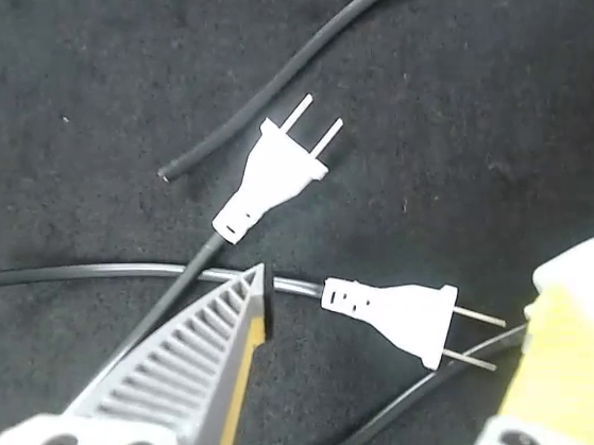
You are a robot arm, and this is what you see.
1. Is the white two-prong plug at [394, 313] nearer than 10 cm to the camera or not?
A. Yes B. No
B
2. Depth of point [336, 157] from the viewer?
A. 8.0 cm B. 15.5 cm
B
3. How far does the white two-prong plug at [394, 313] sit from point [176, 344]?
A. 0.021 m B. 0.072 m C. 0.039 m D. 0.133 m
B
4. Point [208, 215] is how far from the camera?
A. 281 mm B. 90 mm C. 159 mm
C
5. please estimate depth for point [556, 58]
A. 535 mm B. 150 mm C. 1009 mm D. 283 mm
B
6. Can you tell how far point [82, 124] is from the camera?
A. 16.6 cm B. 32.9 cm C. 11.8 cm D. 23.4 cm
A
